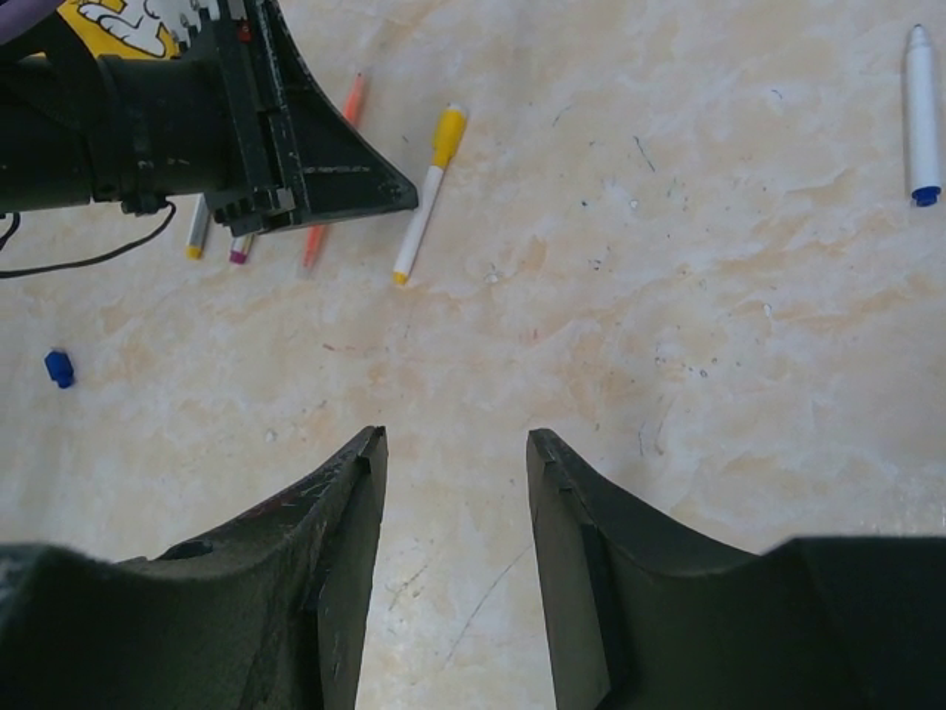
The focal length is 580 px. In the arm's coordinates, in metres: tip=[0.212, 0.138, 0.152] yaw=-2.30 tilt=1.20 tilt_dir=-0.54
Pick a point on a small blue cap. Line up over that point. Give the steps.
Small blue cap: at (61, 370)
Where the gripper would land: (591, 480)
Gap right in the image ≈ -0.417 m
Gap up in the image ≈ 0.095 m
Image right, in the arm's axes = (cos(yaw), sin(yaw)) = (cos(-2.30), sin(-2.30)) = (-0.666, -0.746)
Image up, in the arm's axes = (-sin(yaw), cos(yaw)) = (0.746, -0.666)
Move = gap right × image right + gap up × image up = -0.417 × (-0.666, -0.746) + 0.095 × (0.746, -0.666) = (0.349, 0.248) m
Target = tip + move = (0.212, 0.138) + (0.349, 0.248) = (0.561, 0.386) m
Distance to move = √(0.349² + 0.248²) = 0.428 m
Lined up to begin with (within 0.02 m)? 0.428 ≥ 0.02, so no
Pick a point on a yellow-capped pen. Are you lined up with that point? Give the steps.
Yellow-capped pen: at (451, 126)
Where the gripper would land: (591, 480)
Gap right in the image ≈ -0.068 m
Gap up in the image ≈ 0.206 m
Image right, in the arm's axes = (cos(yaw), sin(yaw)) = (cos(-2.30), sin(-2.30)) = (-0.666, -0.746)
Image up, in the arm's axes = (-sin(yaw), cos(yaw)) = (0.746, -0.666)
Move = gap right × image right + gap up × image up = -0.068 × (-0.666, -0.746) + 0.206 × (0.746, -0.666) = (0.199, -0.086) m
Target = tip + move = (0.212, 0.138) + (0.199, -0.086) = (0.411, 0.052) m
Distance to move = √(0.199² + (-0.086)²) = 0.217 m
Lined up (within 0.02 m)? 0.217 ≥ 0.02, so no
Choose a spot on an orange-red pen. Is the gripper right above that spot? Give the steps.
Orange-red pen: at (356, 96)
Where the gripper would land: (591, 480)
Gap right in the image ≈ -0.143 m
Gap up in the image ≈ 0.258 m
Image right, in the arm's axes = (cos(yaw), sin(yaw)) = (cos(-2.30), sin(-2.30)) = (-0.666, -0.746)
Image up, in the arm's axes = (-sin(yaw), cos(yaw)) = (0.746, -0.666)
Move = gap right × image right + gap up × image up = -0.143 × (-0.666, -0.746) + 0.258 × (0.746, -0.666) = (0.288, -0.065) m
Target = tip + move = (0.212, 0.138) + (0.288, -0.065) = (0.500, 0.073) m
Distance to move = √(0.288² + (-0.065)²) = 0.295 m
Lined up (within 0.02 m)? 0.295 ≥ 0.02, so no
